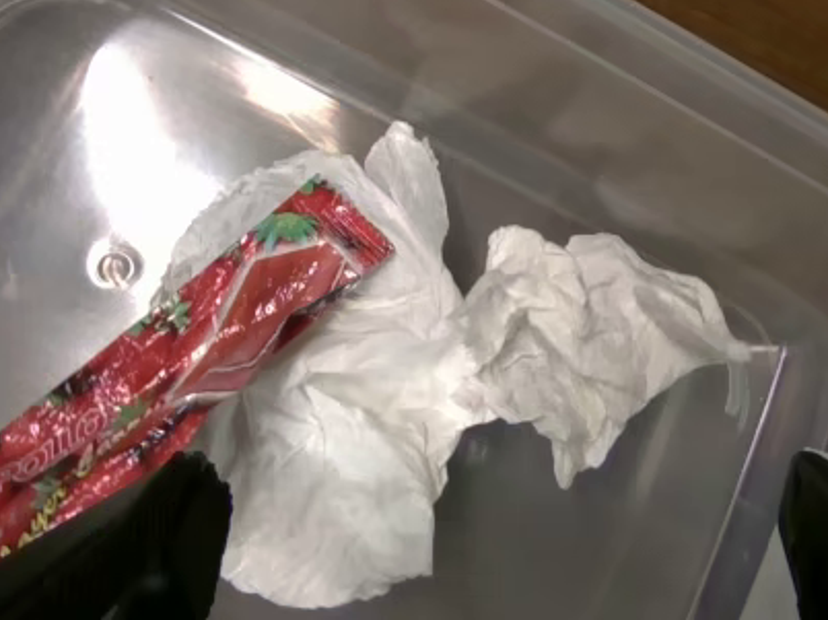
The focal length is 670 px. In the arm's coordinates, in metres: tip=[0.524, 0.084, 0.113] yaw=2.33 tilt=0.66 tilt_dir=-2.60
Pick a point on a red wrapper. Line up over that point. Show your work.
Red wrapper: pixel (122, 415)
Going straight down, the gripper lands at: (448, 432)
Gap right in the picture ≈ -0.079 m
Gap up in the picture ≈ 0.005 m
Picture right, in the arm's axes = (cos(yaw), sin(yaw)) = (cos(2.33), sin(2.33)) = (-0.688, 0.725)
Picture up, in the arm's axes = (-sin(yaw), cos(yaw)) = (-0.725, -0.688)
Move = gap right × picture right + gap up × picture up = -0.079 × (-0.688, 0.725) + 0.005 × (-0.725, -0.688) = (0.051, -0.061) m
New position = tip + move = (0.524, 0.084) + (0.051, -0.061) = (0.575, 0.023) m
Length of the move = √(0.051² + (-0.061)²) = 0.080 m
Lined up before moving (within 0.02 m)? 0.080 ≥ 0.02, so no
